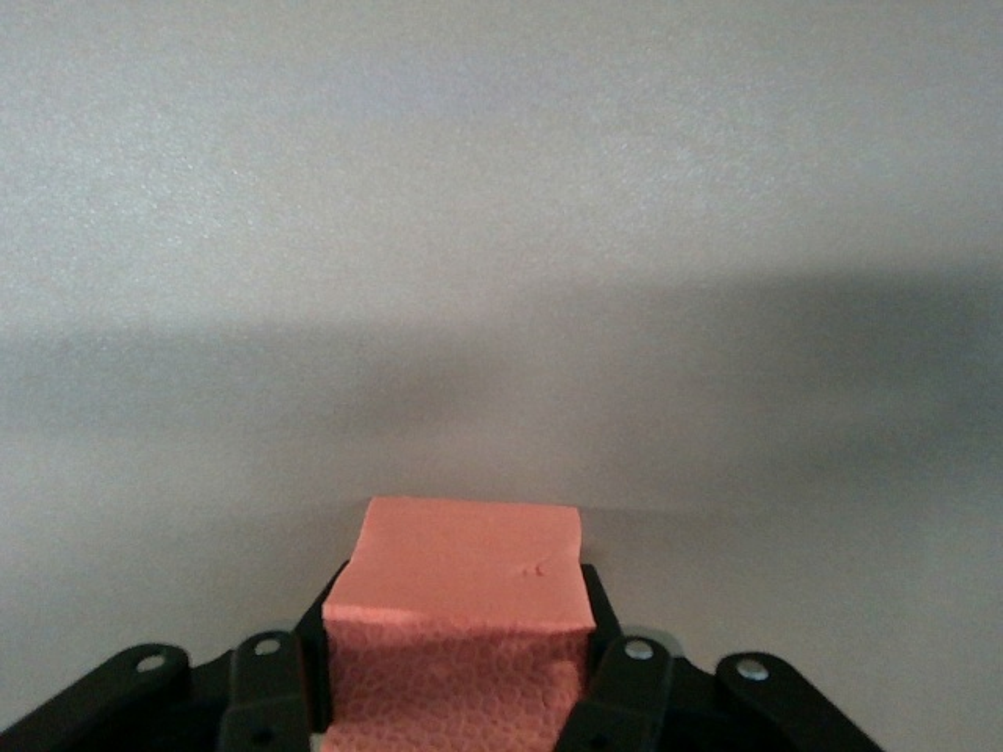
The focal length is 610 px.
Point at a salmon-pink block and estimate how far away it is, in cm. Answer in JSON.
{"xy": [458, 614], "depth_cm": 12.3}
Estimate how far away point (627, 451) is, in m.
0.176
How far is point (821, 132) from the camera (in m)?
0.161
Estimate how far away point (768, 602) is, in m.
0.185
